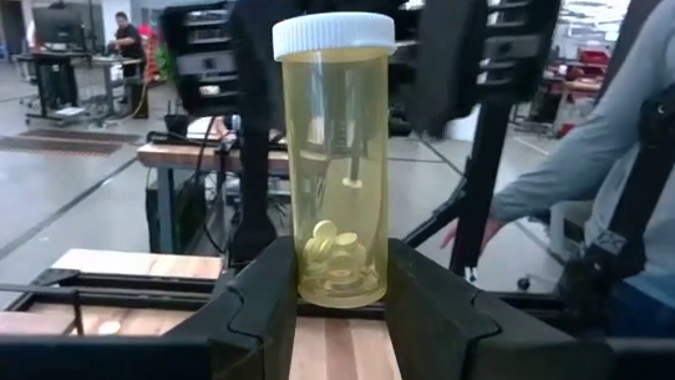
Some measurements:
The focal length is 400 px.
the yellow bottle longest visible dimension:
68 mm
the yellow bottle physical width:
23 mm
